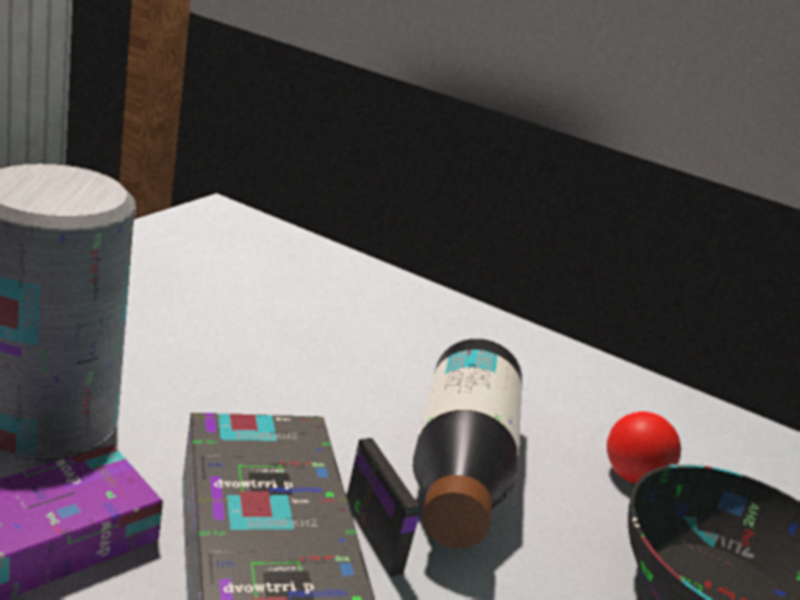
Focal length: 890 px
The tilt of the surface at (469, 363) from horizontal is 19 degrees.
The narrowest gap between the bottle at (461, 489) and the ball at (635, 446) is 5cm.
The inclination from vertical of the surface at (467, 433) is 64 degrees.
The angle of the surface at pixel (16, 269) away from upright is 0 degrees.
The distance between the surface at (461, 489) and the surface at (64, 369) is 18cm.
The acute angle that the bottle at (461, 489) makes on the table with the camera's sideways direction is 81 degrees.
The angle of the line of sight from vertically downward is 65 degrees.
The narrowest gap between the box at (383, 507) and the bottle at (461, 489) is 1cm.
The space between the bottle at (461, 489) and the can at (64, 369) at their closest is 14cm.
